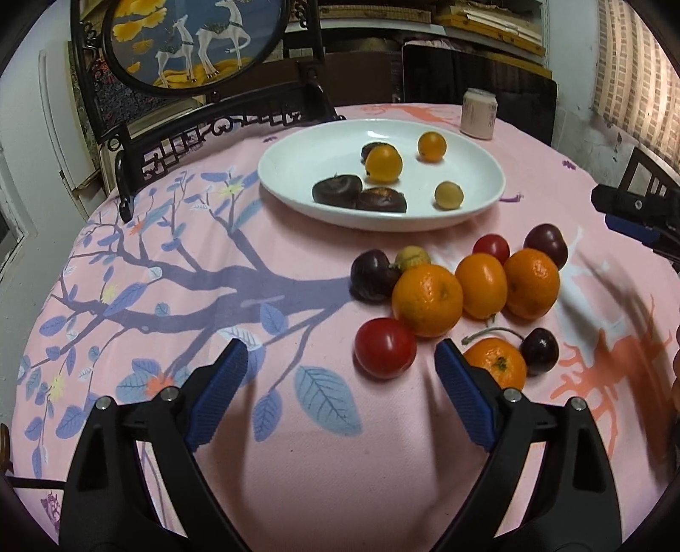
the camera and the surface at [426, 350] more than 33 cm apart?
Nope.
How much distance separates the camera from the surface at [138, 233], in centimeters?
Around 24.5 cm.
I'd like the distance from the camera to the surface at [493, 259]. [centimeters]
Around 14.2 cm.
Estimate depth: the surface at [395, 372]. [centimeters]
Around 11.7 cm.
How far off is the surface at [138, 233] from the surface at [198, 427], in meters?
Around 0.287 m.
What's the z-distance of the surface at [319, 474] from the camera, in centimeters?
Around 9.5 cm.
